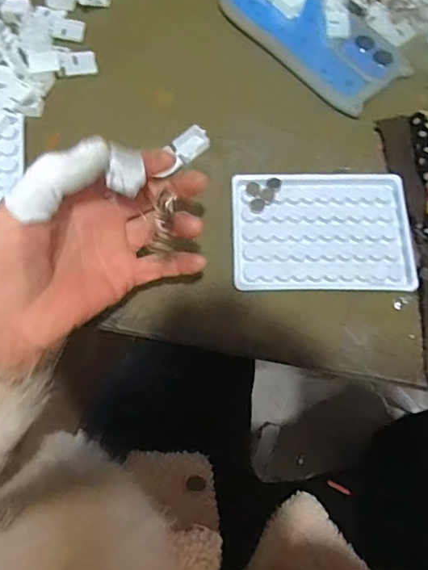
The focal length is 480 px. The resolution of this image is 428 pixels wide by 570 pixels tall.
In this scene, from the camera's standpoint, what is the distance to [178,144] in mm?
386

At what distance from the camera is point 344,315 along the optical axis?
0.345 meters

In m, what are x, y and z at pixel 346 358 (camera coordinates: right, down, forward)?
(0.093, 0.051, 0.341)

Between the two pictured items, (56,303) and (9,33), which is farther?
(9,33)

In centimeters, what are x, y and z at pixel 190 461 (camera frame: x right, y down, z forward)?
(-2.1, 15.7, 43.1)

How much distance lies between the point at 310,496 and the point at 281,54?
0.394 m

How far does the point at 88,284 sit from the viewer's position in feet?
0.951

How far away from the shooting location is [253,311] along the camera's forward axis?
0.347 m

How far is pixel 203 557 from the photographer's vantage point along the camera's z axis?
26.9 centimetres

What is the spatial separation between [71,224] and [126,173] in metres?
0.053

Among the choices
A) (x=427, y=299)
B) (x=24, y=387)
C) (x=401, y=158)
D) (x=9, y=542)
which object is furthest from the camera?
(x=401, y=158)

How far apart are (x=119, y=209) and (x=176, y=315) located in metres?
0.089

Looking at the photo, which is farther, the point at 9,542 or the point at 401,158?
the point at 401,158

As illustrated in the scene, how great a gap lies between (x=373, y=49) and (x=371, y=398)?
0.722 metres

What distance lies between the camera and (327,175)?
0.381 m

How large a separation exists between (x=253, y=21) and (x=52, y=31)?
0.178 meters

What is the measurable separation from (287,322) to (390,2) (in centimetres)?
31.9

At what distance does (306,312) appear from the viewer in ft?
1.131

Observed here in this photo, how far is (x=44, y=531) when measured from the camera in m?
0.228

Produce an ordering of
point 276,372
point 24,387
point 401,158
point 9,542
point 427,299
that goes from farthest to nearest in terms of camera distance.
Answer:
point 276,372 → point 401,158 → point 427,299 → point 24,387 → point 9,542

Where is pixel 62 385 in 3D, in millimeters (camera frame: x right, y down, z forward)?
(-235, 156, 750)

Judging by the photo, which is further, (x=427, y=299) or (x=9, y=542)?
(x=427, y=299)

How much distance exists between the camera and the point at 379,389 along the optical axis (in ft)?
3.221
